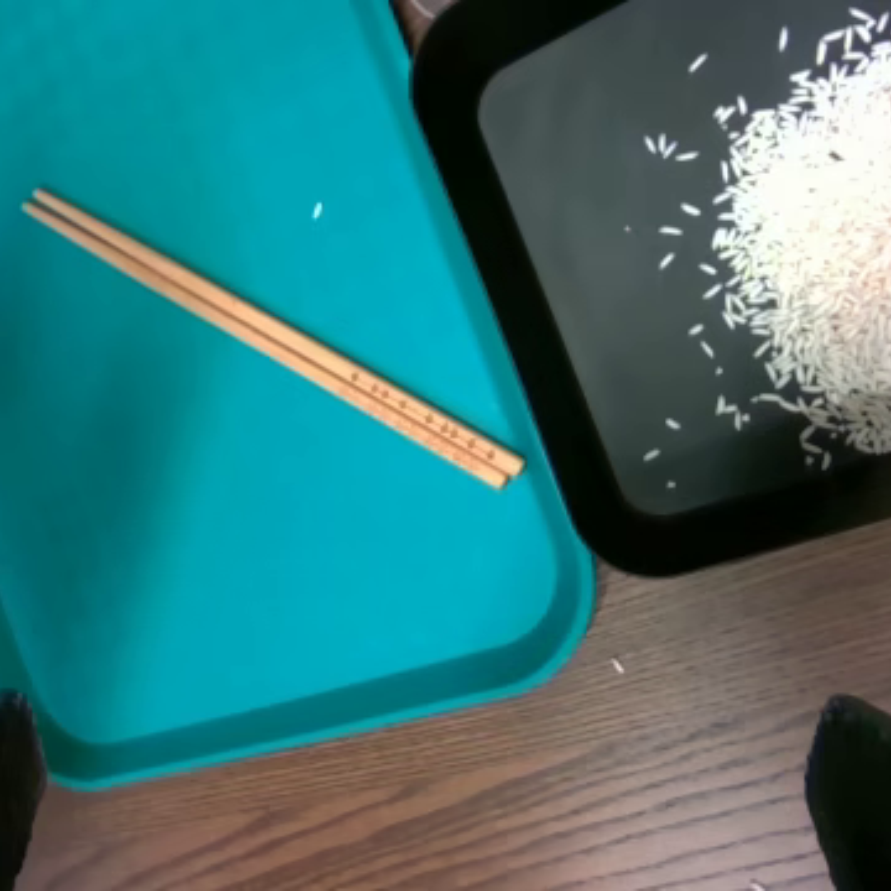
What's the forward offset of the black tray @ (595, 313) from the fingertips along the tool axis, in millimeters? Projected onto the approach axis, the distance from the fingertips to the black tray @ (595, 313) comes to 199 millimeters.
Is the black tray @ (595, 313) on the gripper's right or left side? Aligning the TCP with the black tray @ (595, 313) requires a shift to the right.
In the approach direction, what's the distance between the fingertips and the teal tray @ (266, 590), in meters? Moving straight along its axis, the tool tip reaches the level of the teal tray @ (266, 590) after 0.211 meters.
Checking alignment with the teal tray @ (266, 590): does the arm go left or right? With respect to the fingers, the teal tray @ (266, 590) is located on the left.
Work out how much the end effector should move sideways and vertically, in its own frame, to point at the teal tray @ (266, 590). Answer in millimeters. Aligning the claw with the teal tray @ (266, 590) in the end effector's frame takes 67 millimeters to the left and 127 millimeters down.
